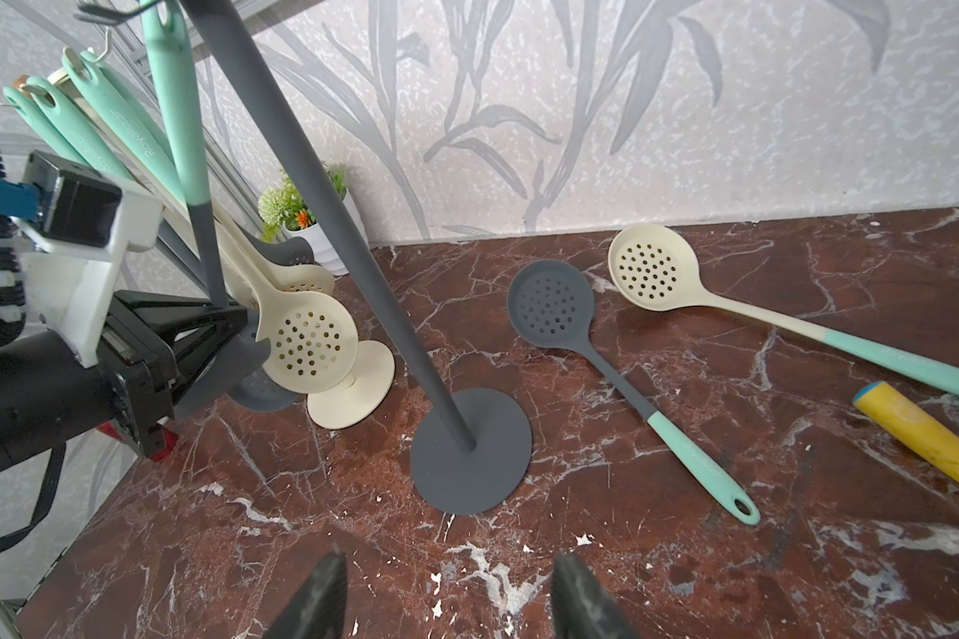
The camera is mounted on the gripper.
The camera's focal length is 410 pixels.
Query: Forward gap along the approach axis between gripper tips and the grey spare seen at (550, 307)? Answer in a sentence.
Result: In the pointing direction, the distance still to close between the jaws and the grey spare seen at (550, 307) is 401 mm.
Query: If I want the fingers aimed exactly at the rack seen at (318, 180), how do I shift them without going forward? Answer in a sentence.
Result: In its own frame, the gripper should go toward the rack seen at (318, 180) by 73 mm to the left and 60 mm up.
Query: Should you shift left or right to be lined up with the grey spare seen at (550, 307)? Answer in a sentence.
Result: Relative to the end effector, the grey spare seen at (550, 307) falls on the right.
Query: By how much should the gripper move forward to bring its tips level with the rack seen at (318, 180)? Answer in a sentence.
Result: For the fingertips to be even with the rack seen at (318, 180), the arm must advance 178 mm.
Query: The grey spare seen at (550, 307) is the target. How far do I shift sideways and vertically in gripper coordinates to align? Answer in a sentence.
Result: The sideways and vertical offset from the gripper's axis to the grey spare seen at (550, 307) is 125 mm to the right and 103 mm down.
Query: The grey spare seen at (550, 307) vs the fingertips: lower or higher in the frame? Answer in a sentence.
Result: In the frame, the grey spare seen at (550, 307) appears higher than the fingertips.
